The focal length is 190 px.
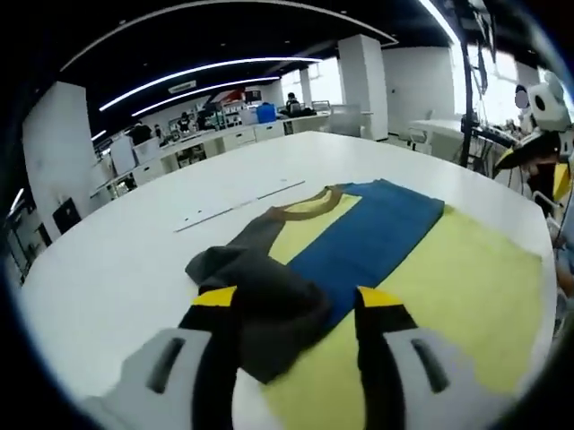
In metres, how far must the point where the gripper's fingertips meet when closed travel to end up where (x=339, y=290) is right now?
0.072

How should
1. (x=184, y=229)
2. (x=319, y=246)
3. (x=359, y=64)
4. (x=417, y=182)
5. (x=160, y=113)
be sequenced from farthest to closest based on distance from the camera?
1. (x=160, y=113)
2. (x=359, y=64)
3. (x=417, y=182)
4. (x=184, y=229)
5. (x=319, y=246)

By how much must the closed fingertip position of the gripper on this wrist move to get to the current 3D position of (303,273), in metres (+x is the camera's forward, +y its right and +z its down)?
(0.073, 0.011, 0.016)

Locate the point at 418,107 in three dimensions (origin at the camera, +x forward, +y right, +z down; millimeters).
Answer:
(3172, 2808, -2384)

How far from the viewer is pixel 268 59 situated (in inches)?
146.60

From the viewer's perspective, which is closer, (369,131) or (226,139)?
(226,139)

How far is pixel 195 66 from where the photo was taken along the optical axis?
9.637 feet

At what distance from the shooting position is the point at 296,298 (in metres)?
0.152

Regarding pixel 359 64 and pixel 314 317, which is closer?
pixel 314 317

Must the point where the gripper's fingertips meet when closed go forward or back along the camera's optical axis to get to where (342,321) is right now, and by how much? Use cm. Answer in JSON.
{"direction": "forward", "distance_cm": 2.0}

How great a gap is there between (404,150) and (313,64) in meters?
5.838

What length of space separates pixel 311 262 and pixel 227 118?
5.851 metres

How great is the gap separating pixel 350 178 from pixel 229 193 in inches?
10.78

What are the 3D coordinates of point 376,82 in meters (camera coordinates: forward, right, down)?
(3.112, 1.737, -2.786)

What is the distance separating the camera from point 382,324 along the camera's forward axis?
0.070 meters

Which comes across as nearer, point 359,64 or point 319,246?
point 319,246

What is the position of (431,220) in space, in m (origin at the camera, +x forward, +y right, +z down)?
(0.229, 0.203, 0.013)

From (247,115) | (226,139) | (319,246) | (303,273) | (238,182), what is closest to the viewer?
(303,273)

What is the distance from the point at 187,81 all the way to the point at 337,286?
6.126 meters

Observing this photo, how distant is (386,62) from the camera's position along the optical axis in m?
3.152

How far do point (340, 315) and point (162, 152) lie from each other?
96.30 inches

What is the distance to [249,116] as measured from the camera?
2397 mm

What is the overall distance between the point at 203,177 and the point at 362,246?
53.3 cm

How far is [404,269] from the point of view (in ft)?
0.591

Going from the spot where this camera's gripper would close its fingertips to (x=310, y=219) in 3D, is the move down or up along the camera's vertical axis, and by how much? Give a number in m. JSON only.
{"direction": "up", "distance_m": 0.039}

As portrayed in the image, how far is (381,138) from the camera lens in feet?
12.361

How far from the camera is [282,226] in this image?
0.277 metres
